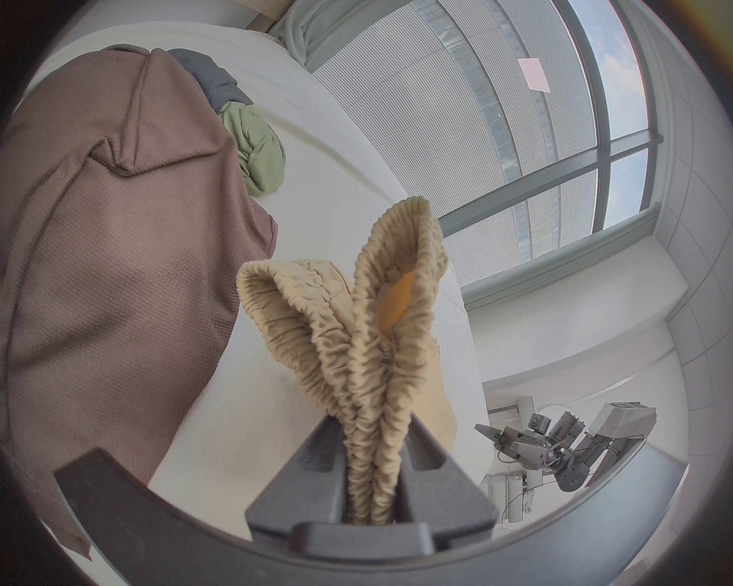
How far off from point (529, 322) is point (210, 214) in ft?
7.472

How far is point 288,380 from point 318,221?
0.216 m

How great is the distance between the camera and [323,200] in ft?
1.005

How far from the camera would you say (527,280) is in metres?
1.555

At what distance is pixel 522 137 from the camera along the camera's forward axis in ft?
2.773

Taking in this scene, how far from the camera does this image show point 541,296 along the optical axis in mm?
1575

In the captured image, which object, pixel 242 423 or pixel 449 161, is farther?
pixel 449 161

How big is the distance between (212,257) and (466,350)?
979mm

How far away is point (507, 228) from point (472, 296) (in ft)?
2.306

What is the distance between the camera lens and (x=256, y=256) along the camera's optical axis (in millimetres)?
159

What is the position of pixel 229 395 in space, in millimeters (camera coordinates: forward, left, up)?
(119, 102, -77)

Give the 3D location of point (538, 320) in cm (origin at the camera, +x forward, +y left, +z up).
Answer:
(153.4, -166.5, -26.7)

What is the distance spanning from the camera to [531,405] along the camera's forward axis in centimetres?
152.3

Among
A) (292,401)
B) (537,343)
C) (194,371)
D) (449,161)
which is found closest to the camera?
(194,371)

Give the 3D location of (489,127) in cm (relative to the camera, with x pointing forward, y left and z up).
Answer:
(84.8, -74.0, 99.9)

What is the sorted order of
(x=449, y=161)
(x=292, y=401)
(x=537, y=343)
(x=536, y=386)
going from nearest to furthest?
1. (x=292, y=401)
2. (x=449, y=161)
3. (x=537, y=343)
4. (x=536, y=386)

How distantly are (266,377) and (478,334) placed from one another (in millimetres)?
2134

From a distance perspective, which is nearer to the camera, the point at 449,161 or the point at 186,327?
the point at 186,327

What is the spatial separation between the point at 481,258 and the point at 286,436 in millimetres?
1911

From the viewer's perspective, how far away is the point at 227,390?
12.0 cm

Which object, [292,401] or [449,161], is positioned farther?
[449,161]

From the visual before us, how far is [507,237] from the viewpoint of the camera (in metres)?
1.422

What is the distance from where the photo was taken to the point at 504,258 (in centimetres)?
159.8
